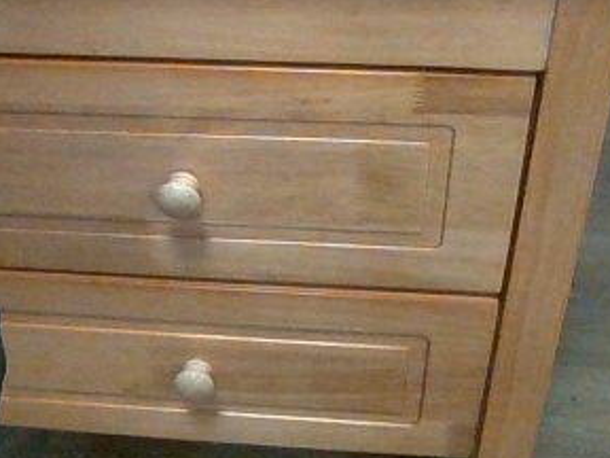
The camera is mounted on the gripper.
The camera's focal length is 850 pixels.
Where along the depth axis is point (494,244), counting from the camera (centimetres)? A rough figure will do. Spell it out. forty-nine centimetres
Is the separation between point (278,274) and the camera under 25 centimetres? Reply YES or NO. NO
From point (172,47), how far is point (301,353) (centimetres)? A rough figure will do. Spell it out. twenty-two centimetres
